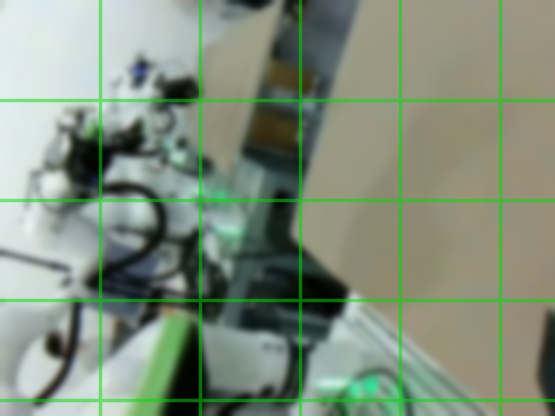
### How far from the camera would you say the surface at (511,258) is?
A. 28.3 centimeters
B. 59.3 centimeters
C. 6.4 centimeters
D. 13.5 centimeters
B

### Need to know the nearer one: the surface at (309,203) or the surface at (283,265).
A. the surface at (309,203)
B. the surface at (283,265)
A

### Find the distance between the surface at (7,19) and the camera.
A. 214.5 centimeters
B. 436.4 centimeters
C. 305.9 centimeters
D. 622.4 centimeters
B

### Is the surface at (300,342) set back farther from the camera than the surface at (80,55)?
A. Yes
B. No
B

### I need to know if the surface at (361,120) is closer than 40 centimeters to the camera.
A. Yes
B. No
B

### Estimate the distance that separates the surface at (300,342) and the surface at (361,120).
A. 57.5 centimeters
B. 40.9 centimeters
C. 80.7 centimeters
B

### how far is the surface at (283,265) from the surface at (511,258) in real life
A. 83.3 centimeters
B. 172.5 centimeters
B

